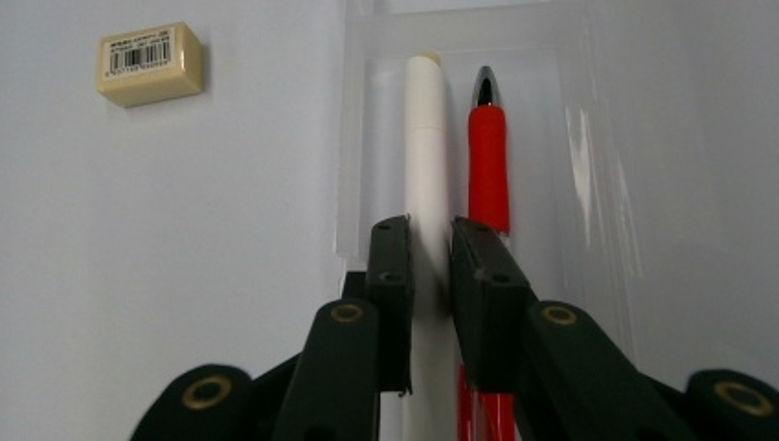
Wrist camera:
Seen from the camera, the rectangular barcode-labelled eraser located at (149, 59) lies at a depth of 13.8 centimeters.
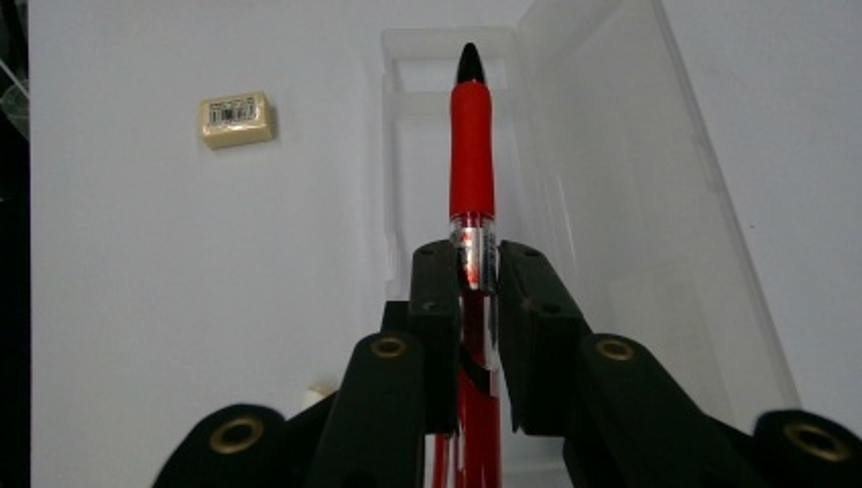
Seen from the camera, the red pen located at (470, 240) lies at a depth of 9.9 centimeters.
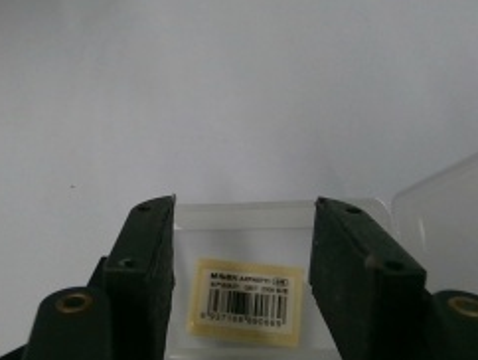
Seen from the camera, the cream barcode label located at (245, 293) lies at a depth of 12.9 centimeters.
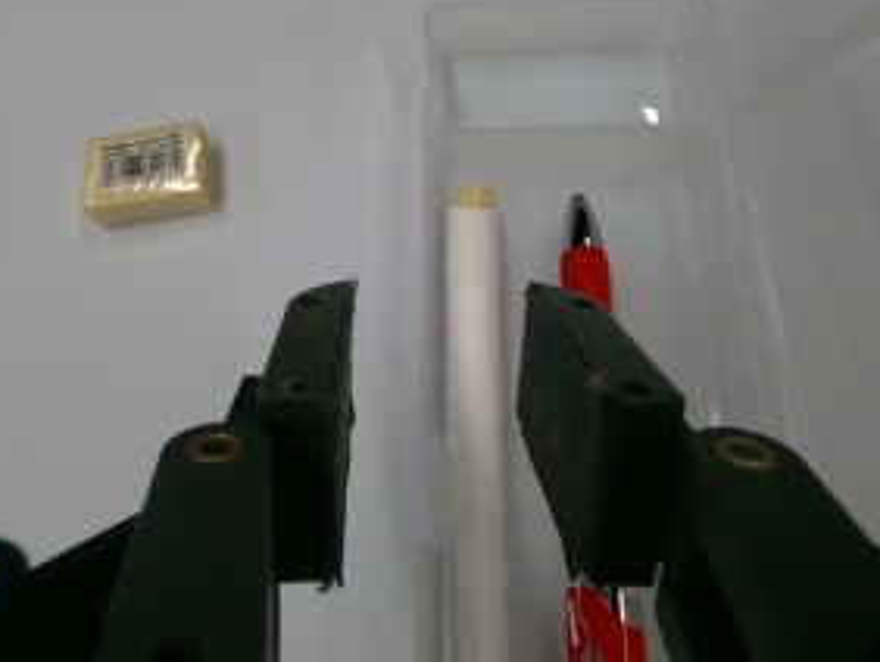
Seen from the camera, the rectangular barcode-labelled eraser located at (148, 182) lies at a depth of 18.0 centimeters.
